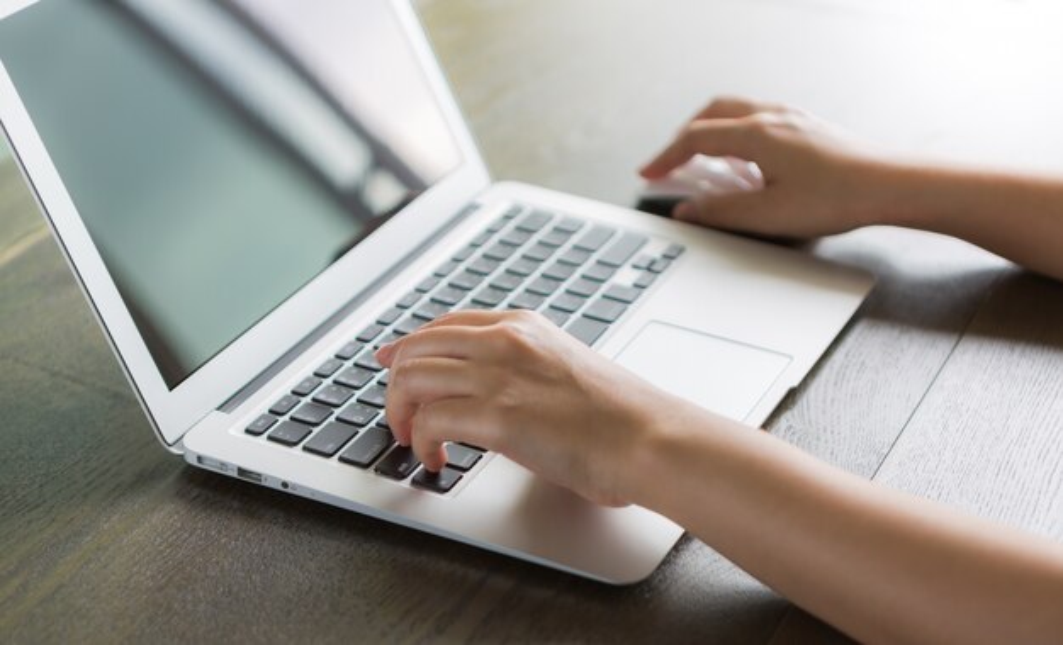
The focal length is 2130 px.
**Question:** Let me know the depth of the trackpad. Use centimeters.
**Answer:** 99.0 centimetres.

